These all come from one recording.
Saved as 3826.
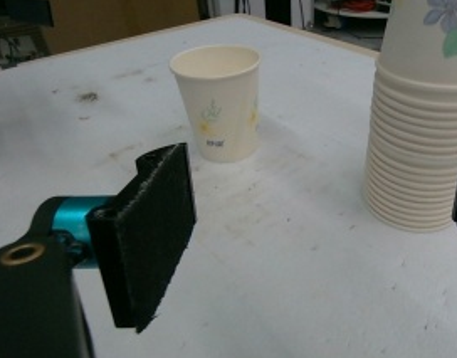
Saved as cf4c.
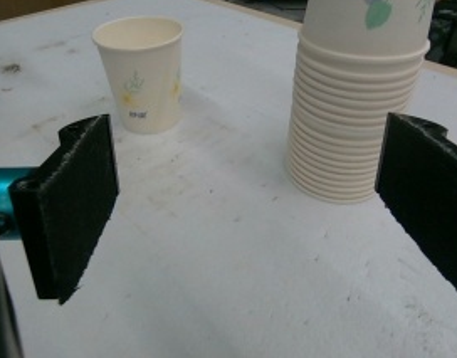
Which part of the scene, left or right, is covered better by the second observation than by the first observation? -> right
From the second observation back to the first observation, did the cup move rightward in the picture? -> yes
